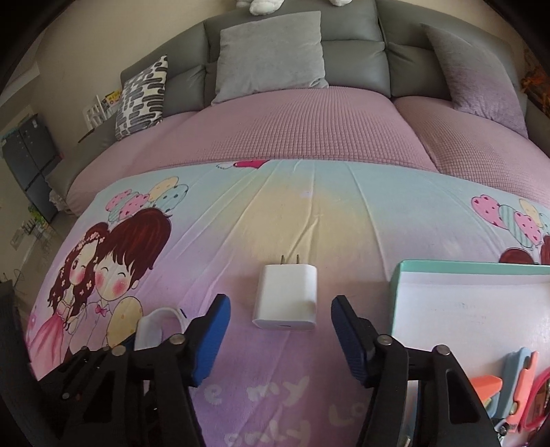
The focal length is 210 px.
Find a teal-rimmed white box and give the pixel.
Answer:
(463,271)

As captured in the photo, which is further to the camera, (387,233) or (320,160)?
(320,160)

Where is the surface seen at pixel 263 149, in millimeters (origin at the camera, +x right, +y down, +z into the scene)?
(-26, -157, 329)

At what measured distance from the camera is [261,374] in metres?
0.128

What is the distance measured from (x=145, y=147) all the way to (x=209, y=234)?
2.050 feet

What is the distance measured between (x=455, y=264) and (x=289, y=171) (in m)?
0.212

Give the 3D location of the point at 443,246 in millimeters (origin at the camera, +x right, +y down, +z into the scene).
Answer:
(149, 3, 150)

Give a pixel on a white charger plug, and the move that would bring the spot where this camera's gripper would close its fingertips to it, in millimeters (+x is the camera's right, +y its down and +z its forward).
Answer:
(286, 297), offset (4, -1, 7)

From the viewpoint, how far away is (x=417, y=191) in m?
0.198

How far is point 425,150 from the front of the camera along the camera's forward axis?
31.5cm

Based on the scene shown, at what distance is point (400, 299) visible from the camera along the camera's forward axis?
13.4cm

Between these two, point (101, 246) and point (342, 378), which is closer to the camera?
point (342, 378)

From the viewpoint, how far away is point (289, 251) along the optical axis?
7.18 inches

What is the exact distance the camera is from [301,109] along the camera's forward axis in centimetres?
40.4

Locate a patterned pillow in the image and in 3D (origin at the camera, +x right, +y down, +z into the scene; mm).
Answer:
[142, 96], at (-634, -684, 652)

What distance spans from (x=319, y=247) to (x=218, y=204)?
13.3 centimetres

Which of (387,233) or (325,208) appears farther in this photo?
(325,208)

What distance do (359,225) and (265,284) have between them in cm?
10.3

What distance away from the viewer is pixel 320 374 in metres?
0.120

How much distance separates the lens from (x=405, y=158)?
10.74 inches
